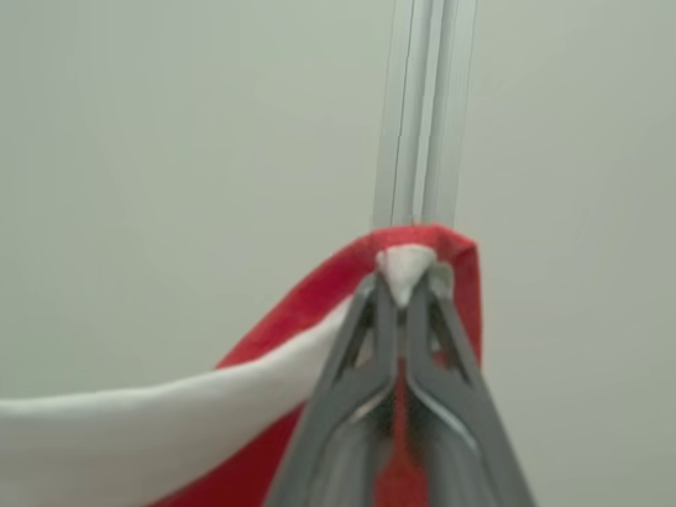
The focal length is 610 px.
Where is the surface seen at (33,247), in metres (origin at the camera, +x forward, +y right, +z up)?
(0.721, -0.339, 0.007)

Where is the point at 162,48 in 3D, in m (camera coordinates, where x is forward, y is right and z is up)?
(0.700, -0.193, 0.228)

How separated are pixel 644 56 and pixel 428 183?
23.9cm

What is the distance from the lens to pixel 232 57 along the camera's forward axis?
2.211 feet

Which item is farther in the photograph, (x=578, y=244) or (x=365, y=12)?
(x=365, y=12)

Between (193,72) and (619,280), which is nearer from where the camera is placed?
(619,280)

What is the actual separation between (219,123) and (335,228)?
0.577 ft

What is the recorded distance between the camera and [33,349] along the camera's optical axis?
70.8cm

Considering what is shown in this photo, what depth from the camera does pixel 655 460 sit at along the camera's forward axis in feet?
1.663

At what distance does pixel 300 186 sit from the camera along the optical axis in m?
0.636

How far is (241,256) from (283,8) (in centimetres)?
27.0

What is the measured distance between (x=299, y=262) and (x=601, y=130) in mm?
323

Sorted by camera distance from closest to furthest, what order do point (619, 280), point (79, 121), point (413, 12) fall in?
point (619, 280)
point (413, 12)
point (79, 121)

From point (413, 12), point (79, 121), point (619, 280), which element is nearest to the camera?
point (619, 280)

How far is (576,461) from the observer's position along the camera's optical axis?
528 mm

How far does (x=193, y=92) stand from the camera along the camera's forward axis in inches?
26.89

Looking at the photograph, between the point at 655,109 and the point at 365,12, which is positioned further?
the point at 365,12

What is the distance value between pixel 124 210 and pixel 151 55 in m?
0.177

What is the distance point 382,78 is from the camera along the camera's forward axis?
622 millimetres

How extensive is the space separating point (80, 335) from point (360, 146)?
0.368 metres

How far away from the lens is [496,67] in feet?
1.937

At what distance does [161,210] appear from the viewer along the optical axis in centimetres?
67.9

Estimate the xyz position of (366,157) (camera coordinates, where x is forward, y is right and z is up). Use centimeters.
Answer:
(61.9, 3.0, 9.8)
